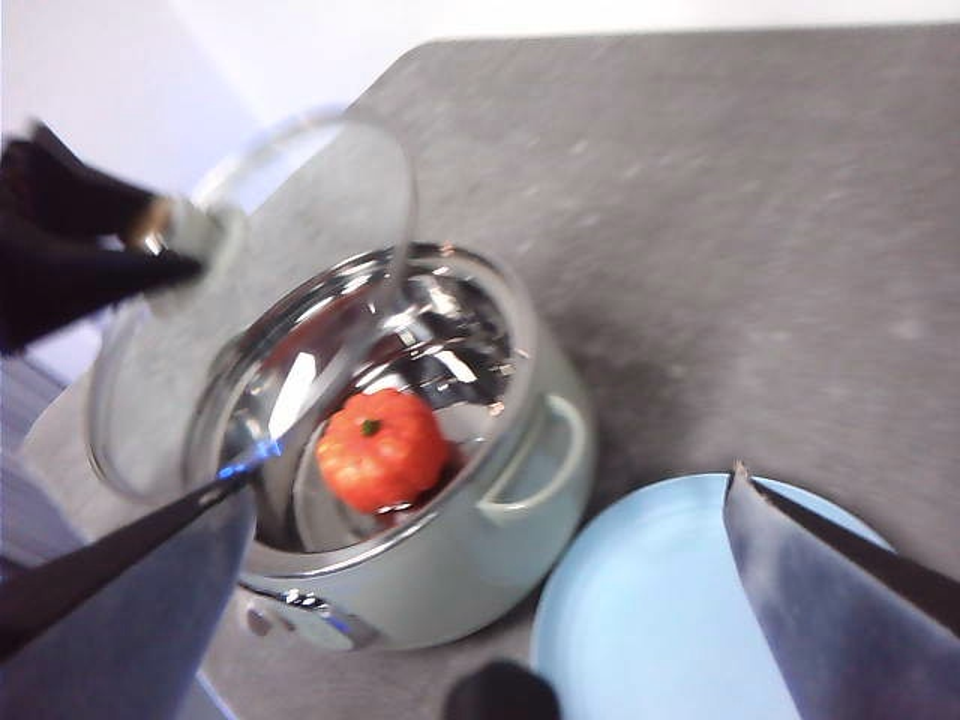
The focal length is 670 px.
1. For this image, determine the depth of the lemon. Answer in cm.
lemon not found
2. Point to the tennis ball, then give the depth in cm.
not found
